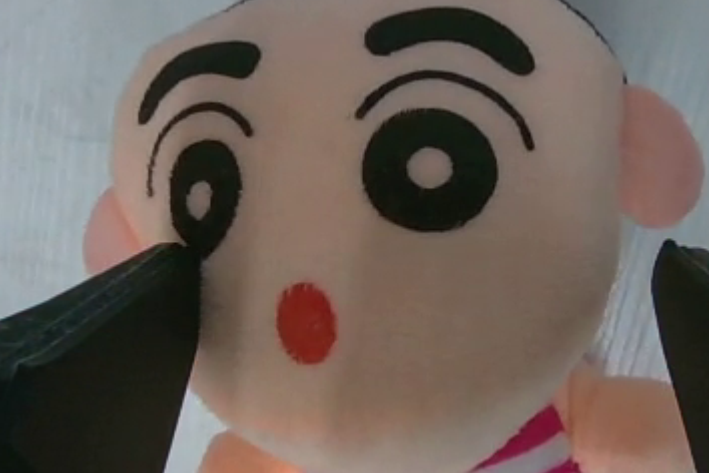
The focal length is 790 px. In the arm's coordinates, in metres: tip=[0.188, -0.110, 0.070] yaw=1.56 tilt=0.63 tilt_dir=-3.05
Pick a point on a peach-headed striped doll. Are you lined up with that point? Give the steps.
Peach-headed striped doll: at (401, 161)
Where the gripper would land if lowered vertically: (415, 252)
Error right in the picture ≈ 0.000 m
Error up in the picture ≈ 0.022 m
Picture right, in the arm's axes = (cos(yaw), sin(yaw)) = (cos(1.56), sin(1.56)) = (0.011, 1.000)
Picture up, in the arm's axes = (-sin(yaw), cos(yaw)) = (-1.000, 0.011)
Move = error right × picture right + error up × picture up = 0.000 × (0.011, 1.000) + 0.022 × (-1.000, 0.011) = (-0.022, 0.000) m
Target = tip + move = (0.188, -0.110) + (-0.022, 0.000) = (0.166, -0.110) m
Length of the move = √((-0.022)² + 0.000²) = 0.022 m
Lined up (within 0.02 m)? 0.022 ≥ 0.02, so no
